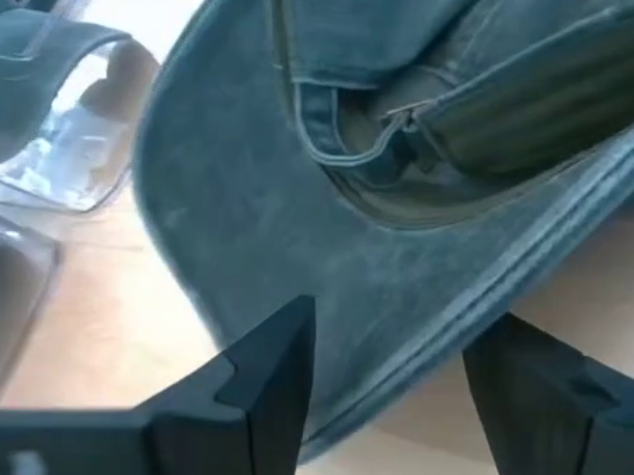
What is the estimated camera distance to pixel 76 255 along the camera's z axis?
0.29m

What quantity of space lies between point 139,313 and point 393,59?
167 mm

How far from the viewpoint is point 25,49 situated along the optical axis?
245 millimetres

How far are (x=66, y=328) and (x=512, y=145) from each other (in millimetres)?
248

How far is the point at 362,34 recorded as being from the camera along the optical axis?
0.17 metres

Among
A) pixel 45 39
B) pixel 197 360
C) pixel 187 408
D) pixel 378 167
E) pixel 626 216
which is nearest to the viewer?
pixel 187 408

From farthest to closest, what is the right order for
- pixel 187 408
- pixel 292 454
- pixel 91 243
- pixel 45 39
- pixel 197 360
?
pixel 91 243 → pixel 45 39 → pixel 197 360 → pixel 292 454 → pixel 187 408

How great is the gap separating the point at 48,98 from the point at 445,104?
213 millimetres

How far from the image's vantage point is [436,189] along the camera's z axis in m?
0.14

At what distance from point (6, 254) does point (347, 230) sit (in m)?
0.20

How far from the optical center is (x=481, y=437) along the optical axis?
4.63 inches

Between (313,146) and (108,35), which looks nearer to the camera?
(313,146)

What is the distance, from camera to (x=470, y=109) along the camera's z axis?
118 mm

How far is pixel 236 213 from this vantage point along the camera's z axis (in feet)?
0.57

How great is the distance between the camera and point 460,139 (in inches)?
4.84

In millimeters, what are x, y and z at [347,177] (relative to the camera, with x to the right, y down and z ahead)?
(11, -21, 157)

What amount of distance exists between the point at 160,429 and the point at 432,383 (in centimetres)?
11.0

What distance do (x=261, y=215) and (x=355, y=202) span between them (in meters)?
0.04

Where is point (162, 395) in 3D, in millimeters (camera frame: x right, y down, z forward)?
(-20, 21, 61)

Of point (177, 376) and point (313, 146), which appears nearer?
point (313, 146)

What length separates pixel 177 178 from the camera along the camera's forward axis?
18.3 cm

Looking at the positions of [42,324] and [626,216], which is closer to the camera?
[626,216]

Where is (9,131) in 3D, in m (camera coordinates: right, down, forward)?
(-0.158, -0.055, 0.246)
